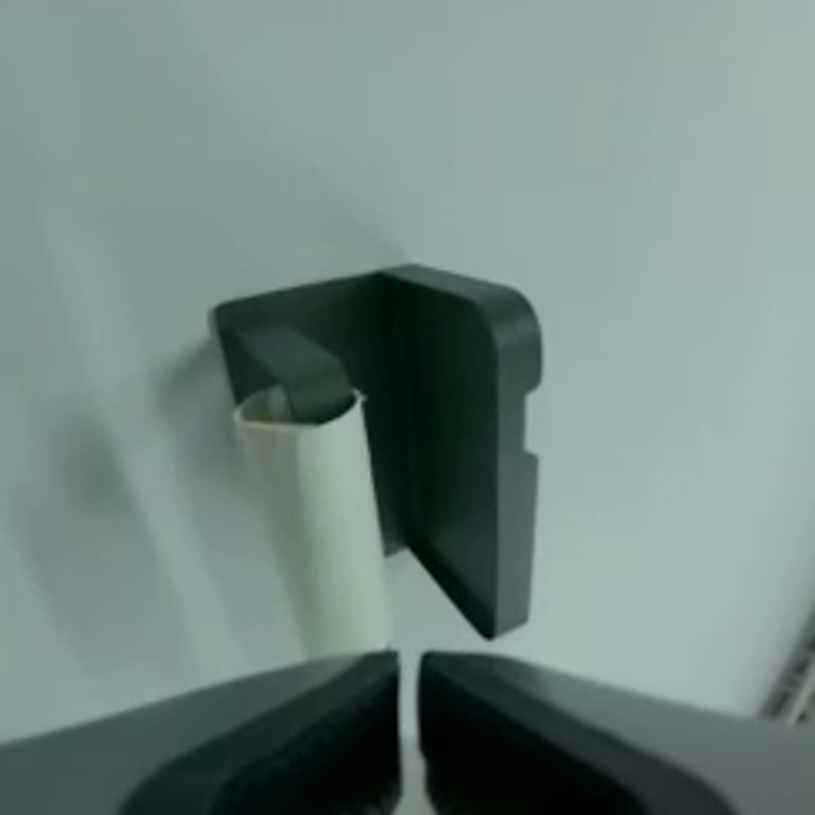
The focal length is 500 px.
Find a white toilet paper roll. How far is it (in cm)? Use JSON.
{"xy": [308, 472], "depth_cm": 14.9}
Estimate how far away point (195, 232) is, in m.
0.189
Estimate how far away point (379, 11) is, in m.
0.190
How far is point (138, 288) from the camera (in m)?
0.185
